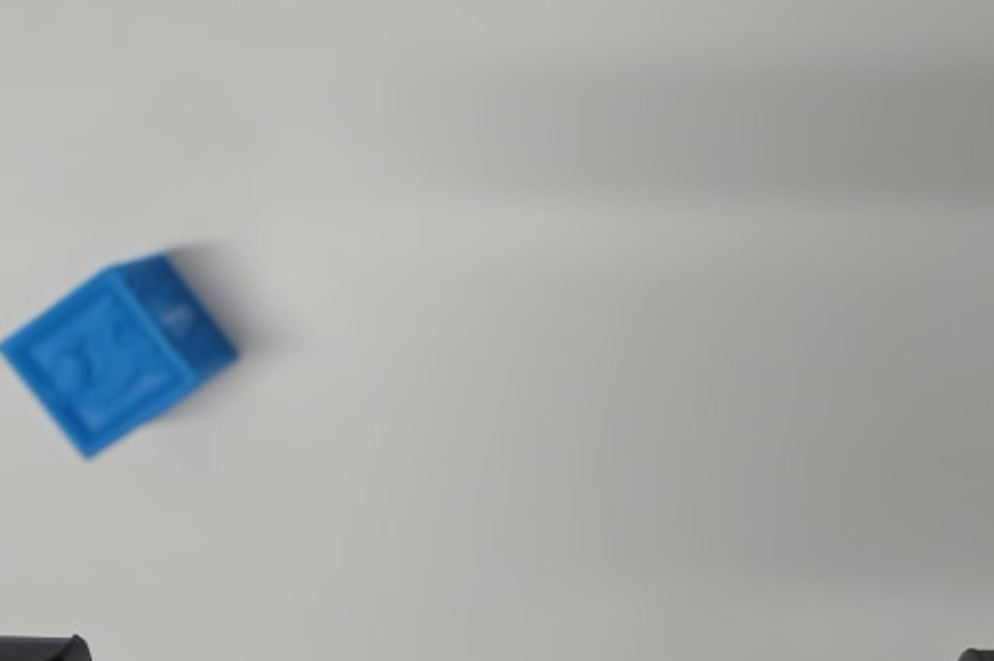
Q1. To set a cup down right next to the blue cube at (118, 352), which side of the image should it go on, left or right?
A) right B) left
A1. B) left

Q2. Which side edge, right or left, would the blue cube at (118, 352) leave the frame through if it took the longest horizontal path out?
A) left B) right
A2. B) right

